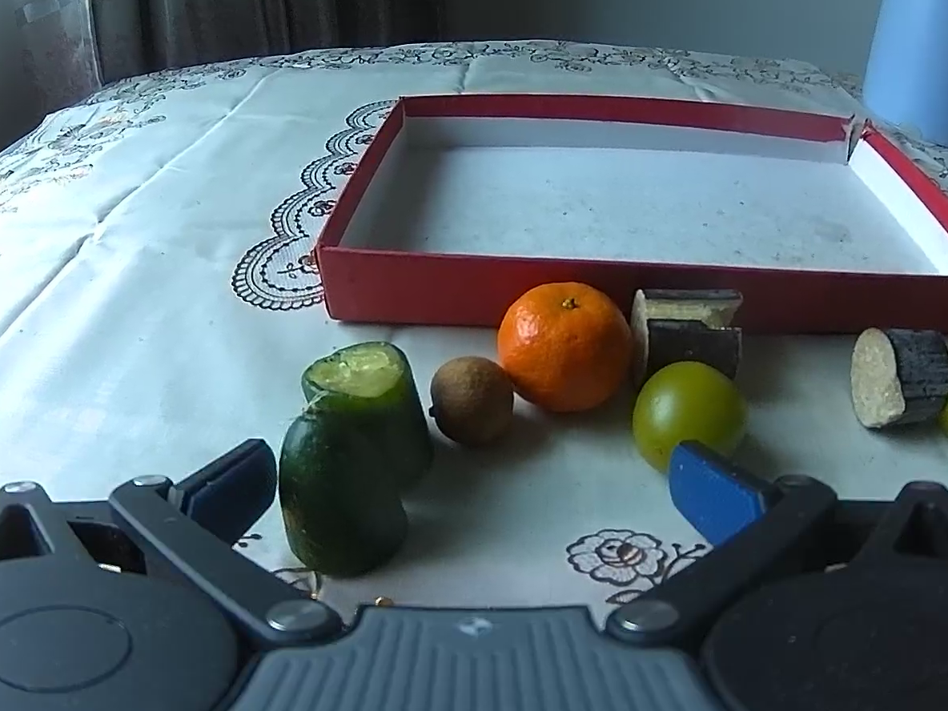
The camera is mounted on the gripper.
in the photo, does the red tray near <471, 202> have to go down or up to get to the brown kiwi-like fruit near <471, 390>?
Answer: Down.
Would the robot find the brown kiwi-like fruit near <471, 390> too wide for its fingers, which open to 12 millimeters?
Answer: Yes.
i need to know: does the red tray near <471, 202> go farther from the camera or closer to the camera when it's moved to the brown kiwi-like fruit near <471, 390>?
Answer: Closer.
